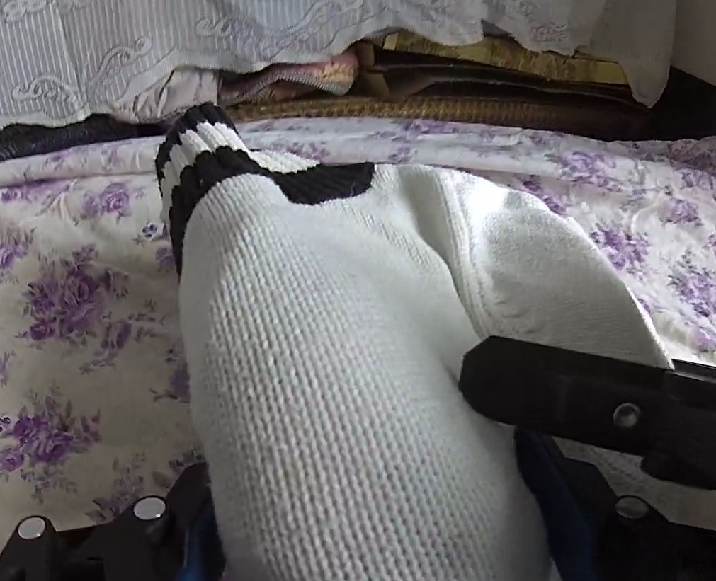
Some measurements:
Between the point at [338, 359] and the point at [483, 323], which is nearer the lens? point at [338, 359]
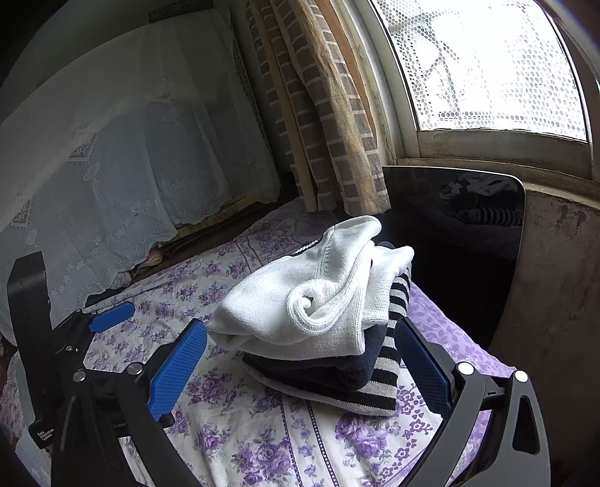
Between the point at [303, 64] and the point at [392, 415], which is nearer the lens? point at [392, 415]
